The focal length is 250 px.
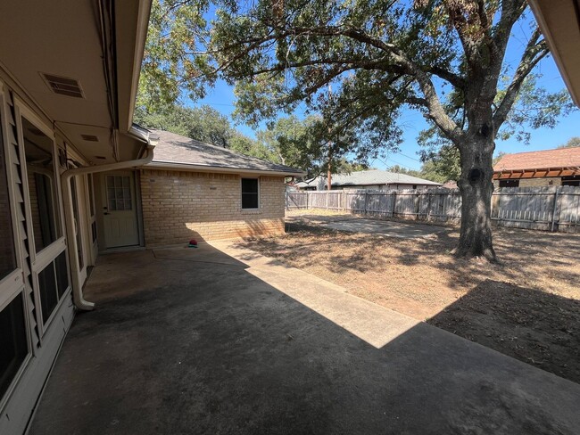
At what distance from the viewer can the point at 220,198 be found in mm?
8586

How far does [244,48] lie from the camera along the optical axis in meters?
6.02

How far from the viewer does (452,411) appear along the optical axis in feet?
6.08

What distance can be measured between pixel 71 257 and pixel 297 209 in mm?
21097

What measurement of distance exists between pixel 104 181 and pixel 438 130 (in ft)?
44.5

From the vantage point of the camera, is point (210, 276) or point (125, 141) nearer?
point (125, 141)

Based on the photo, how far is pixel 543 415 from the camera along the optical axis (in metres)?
1.81

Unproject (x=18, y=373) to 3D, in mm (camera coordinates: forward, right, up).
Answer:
(1781, -1905, -1098)

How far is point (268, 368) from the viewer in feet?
7.59

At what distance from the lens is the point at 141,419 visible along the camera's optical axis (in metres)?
1.77

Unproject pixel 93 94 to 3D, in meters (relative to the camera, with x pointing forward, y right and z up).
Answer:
(2.28, -1.76, 1.10)

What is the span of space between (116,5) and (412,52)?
295 inches

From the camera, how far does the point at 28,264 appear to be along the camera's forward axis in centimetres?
214

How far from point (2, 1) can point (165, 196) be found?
686 cm

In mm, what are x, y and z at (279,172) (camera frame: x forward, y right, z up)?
(9305, -376, 1650)

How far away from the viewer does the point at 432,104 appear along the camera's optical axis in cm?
614

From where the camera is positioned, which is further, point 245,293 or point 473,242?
point 473,242

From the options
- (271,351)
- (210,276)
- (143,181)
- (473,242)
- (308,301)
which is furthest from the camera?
(143,181)

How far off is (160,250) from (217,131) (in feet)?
80.2

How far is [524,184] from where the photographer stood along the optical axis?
55.9ft

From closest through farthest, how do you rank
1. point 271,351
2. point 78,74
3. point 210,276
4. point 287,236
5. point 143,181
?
point 78,74
point 271,351
point 210,276
point 143,181
point 287,236

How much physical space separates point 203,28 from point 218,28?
2.08 ft
